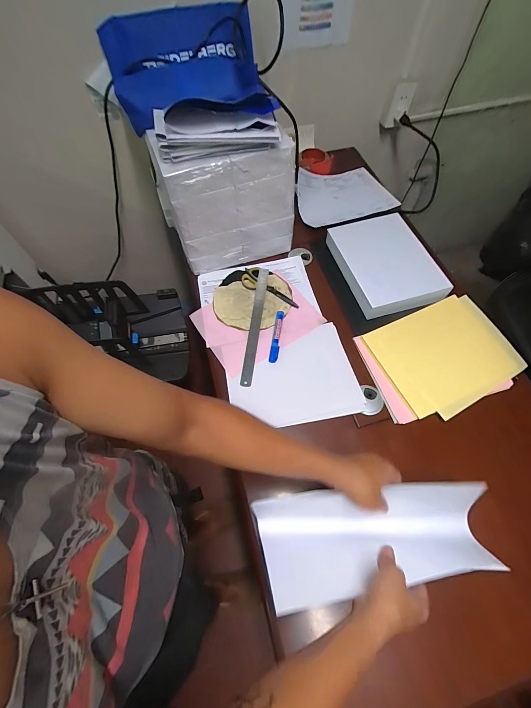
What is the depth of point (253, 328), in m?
0.738
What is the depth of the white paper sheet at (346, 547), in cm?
47.1
